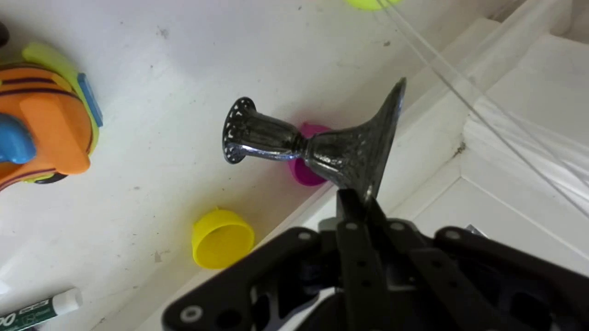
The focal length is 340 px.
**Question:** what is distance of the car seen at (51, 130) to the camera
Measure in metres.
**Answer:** 0.177

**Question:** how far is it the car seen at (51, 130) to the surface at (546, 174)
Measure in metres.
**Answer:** 0.347

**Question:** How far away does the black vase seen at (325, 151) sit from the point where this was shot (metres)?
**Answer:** 0.178

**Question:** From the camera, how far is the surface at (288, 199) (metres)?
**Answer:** 0.374

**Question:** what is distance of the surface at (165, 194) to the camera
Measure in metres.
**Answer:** 0.302

